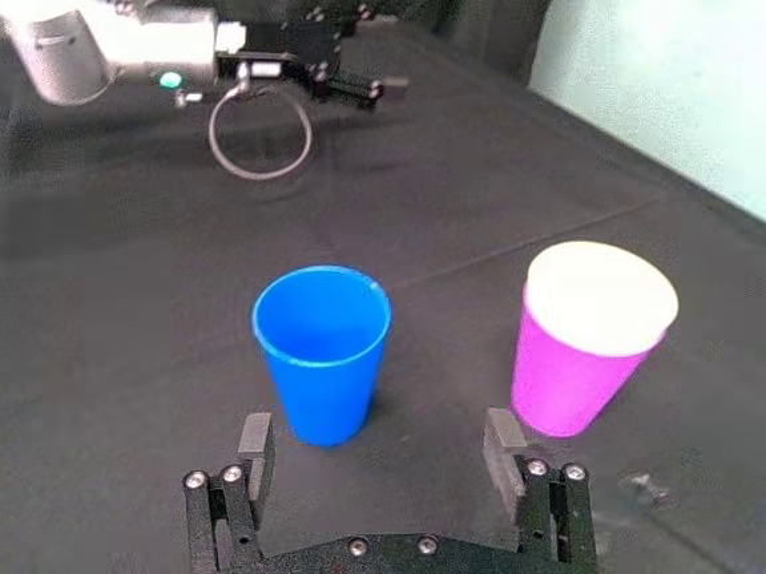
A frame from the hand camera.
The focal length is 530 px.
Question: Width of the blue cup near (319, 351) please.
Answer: ~5.8 cm

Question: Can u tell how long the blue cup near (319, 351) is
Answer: ~8.9 cm

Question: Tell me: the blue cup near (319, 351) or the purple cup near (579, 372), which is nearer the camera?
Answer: The purple cup

